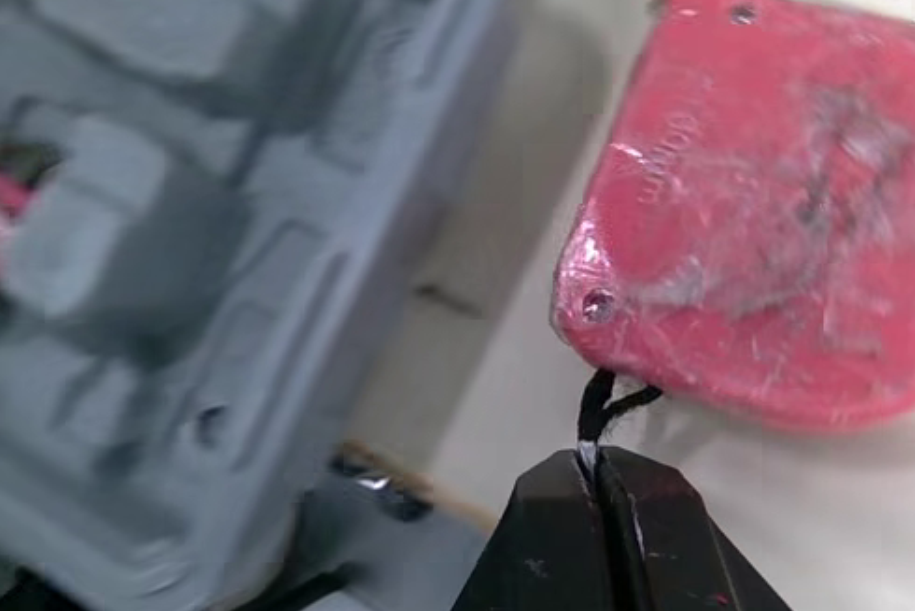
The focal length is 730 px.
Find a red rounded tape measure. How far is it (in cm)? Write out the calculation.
Location: (822, 247)
Edge pixels: (741, 412), (884, 15)
Size in the image = sqrt((884 - 741)^2 + (412 - 15)^2) = 422 px
True size: about 5.6 cm
Depth = focal length * true size / size in the image = 730 * 5.6 / 422 = 9.7 cm
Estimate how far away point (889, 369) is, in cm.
9.0
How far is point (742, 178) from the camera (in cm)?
9.5
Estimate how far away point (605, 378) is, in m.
0.102
